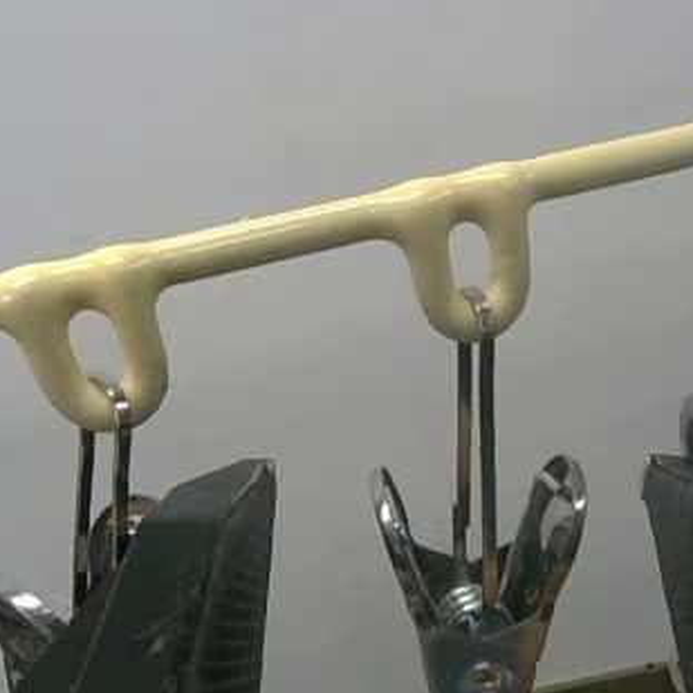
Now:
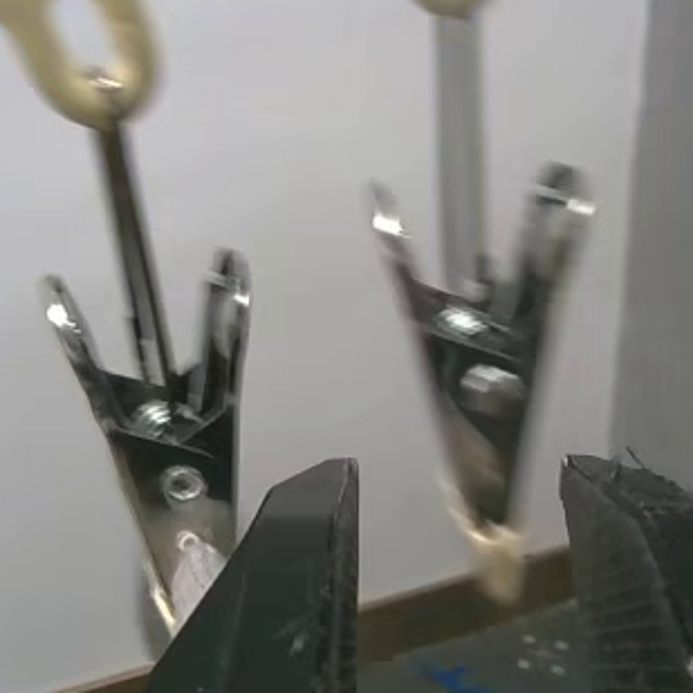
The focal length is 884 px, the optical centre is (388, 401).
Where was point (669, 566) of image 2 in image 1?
on the gripper
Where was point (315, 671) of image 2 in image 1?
on the gripper
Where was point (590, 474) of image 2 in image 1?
on the gripper
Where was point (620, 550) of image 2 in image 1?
on the gripper
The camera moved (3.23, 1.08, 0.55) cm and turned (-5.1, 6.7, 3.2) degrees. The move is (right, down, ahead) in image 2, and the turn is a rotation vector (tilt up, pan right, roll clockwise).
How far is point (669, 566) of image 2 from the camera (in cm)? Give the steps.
Match in image 1: it moves with the camera, so can't triangulate
Estimated depth ≈ 7.4 cm
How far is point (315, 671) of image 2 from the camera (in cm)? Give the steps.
Match in image 1: it moves with the camera, so can't triangulate
Estimated depth ≈ 6.6 cm
